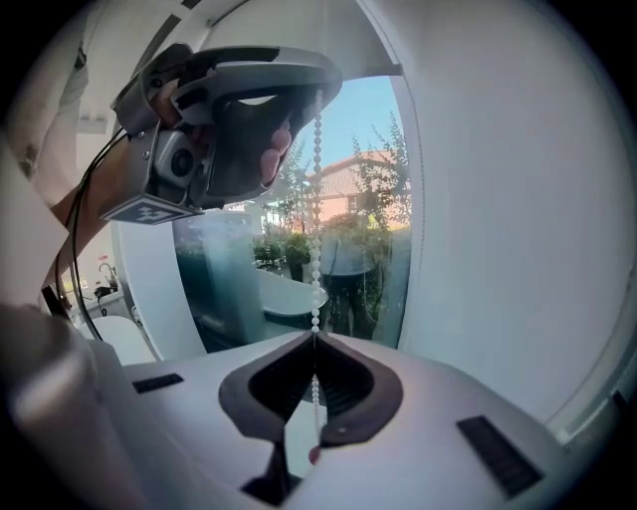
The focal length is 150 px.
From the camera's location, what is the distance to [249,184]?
0.10 m

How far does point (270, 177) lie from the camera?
0.336 feet

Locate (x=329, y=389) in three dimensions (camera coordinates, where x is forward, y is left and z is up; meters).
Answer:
(0.082, -0.007, -0.090)

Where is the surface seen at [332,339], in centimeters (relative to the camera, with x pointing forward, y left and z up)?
(9.0, -0.9, -5.4)

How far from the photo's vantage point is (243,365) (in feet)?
0.19

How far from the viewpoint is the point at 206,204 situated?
0.10 metres

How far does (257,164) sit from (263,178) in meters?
0.01

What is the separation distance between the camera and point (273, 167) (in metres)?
0.10

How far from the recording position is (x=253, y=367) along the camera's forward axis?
58mm

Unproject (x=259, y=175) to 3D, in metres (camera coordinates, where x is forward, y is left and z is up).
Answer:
(0.100, 0.045, 0.061)

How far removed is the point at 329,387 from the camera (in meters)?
0.08

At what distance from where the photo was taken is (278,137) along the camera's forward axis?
0.09m

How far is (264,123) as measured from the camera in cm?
8.3
